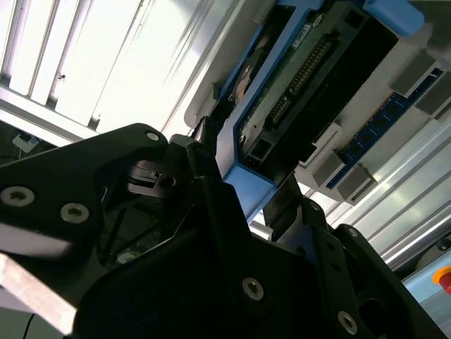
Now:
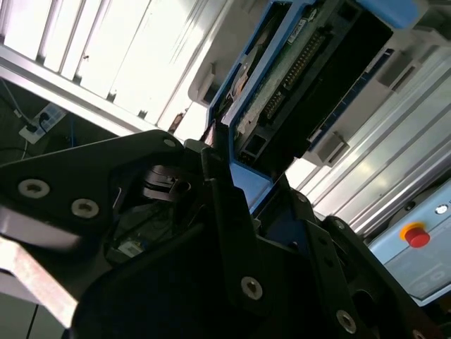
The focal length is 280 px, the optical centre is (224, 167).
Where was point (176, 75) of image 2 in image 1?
[171, 99]
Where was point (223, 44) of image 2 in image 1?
[228, 62]
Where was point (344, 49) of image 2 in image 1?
moved
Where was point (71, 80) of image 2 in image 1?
[44, 105]
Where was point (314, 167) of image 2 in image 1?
[334, 202]
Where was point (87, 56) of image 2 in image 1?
[63, 75]
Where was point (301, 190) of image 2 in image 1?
hidden
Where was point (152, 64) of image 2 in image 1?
[142, 85]
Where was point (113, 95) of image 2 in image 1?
[97, 121]
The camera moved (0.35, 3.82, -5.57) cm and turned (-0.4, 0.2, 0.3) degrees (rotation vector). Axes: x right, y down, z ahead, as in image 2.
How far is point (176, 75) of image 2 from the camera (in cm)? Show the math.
In image 1: (171, 99)
Lens distortion: small
With the camera's turn undone = (171, 99) rotated by (0.4, -0.2, -0.3) degrees = (170, 97)
Disparity in y = 97 - 75 = 22 px
Pixels from centre = 97 - 167 = -70 px
Depth = (focal length · move down - pixels from centre · move ahead) / disparity = (280 · 3.82 - (-70) · (-5.57)) / 22 = (1069.6 - 389.9) / 22 = 679.7 / 22 = 30.9 cm
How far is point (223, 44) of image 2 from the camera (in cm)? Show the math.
In image 1: (228, 62)
Lens distortion: small
With the camera's turn undone = (228, 62) rotated by (0.4, -0.2, -0.3) degrees = (226, 60)
Disparity in y = 60 - 44 = 16 px
Pixels from centre = 60 - 167 = -107 px
Depth = (focal length · move down - pixels from centre · move ahead) / disparity = (280 · 3.82 - (-107) · (-5.57)) / 16 = (1069.6 - 595.99) / 16 = 473.61 / 16 = 29.6 cm
